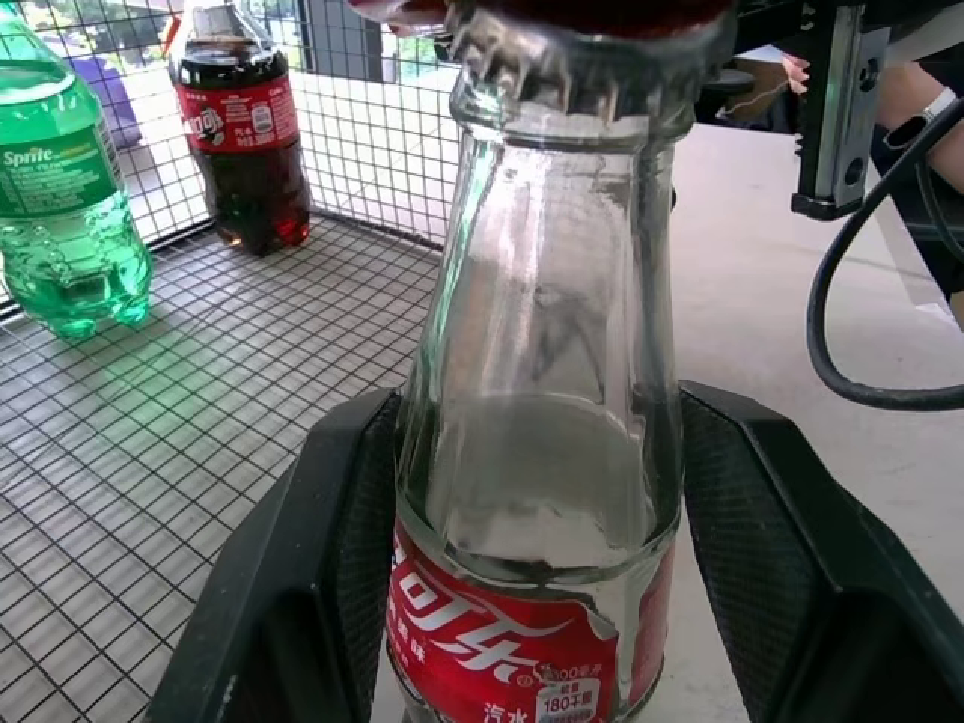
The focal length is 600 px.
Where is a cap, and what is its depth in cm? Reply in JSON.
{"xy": [604, 76], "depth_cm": 6.5}
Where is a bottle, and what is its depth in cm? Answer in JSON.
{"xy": [226, 67], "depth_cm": 29.2}
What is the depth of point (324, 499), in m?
0.071
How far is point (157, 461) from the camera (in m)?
0.233
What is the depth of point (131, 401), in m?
0.259
